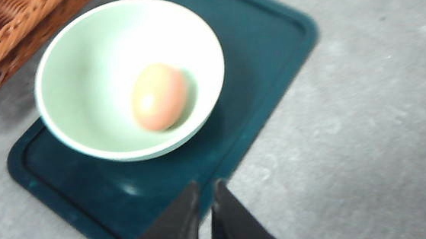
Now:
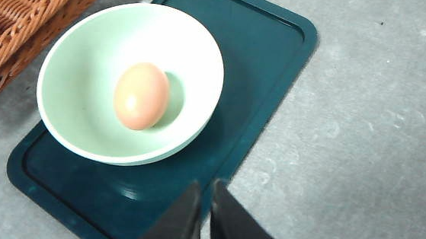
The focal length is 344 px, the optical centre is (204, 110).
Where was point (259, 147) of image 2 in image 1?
[260, 142]
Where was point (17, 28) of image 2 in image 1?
[16, 24]
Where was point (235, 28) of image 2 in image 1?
[235, 24]
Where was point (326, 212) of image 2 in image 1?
[327, 208]
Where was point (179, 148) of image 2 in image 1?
[180, 144]
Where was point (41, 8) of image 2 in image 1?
[40, 4]
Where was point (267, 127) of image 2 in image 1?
[267, 123]
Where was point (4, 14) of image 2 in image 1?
[3, 9]
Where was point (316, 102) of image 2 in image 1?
[317, 97]
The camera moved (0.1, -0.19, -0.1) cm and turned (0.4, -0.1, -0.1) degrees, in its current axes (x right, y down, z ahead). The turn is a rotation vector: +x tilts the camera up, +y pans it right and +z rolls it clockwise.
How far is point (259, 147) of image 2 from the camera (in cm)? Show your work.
In image 1: (260, 142)
Lens distortion: small
Corrected for the turn = (260, 142) rotated by (-0.4, 0.1, 0.1) degrees = (261, 145)
Shift in x = 261 − 259 = 2 px, too small to triangulate
Depth by eye ≈ 28.4 cm
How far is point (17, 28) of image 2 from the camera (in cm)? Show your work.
In image 1: (16, 24)
Lens distortion: small
Corrected for the turn = (16, 24) rotated by (-0.4, 0.1, 0.1) degrees = (17, 26)
Shift in y = 26 − 28 = -2 px, too small to triangulate
Depth by eye ≈ 27.0 cm
